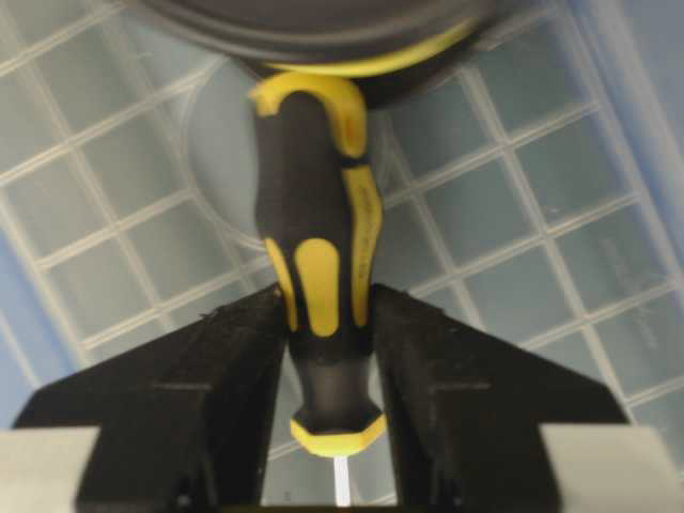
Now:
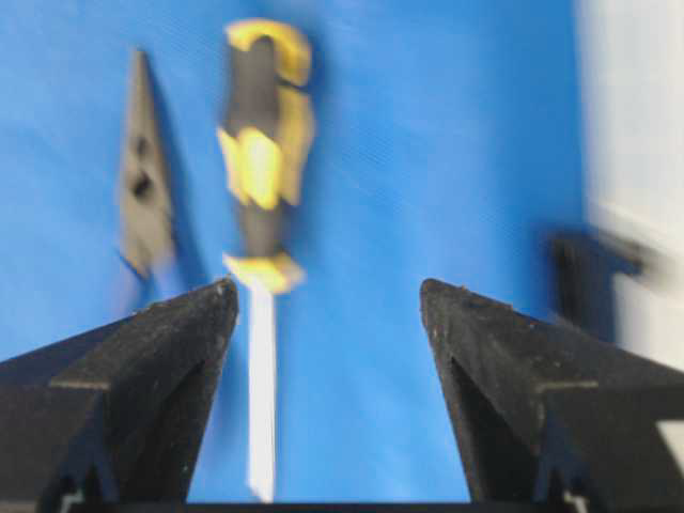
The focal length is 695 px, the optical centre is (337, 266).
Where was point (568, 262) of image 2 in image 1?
out of view
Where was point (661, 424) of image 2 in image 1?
on the gripper
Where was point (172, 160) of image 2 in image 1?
out of view
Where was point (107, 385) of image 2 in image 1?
on the gripper
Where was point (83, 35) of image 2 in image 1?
out of view
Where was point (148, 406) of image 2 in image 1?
on the gripper
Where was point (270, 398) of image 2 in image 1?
out of view
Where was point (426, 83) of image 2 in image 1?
out of view
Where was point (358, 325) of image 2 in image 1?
out of view
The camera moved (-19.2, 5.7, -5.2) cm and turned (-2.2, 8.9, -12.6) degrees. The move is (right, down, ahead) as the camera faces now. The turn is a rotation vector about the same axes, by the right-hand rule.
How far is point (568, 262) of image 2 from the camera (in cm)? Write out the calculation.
In image 1: out of view, so can't triangulate
Depth by eye ≈ 24.8 cm
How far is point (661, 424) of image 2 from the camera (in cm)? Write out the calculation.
In image 1: it moves with the camera, so can't triangulate
Depth by eye ≈ 7.8 cm
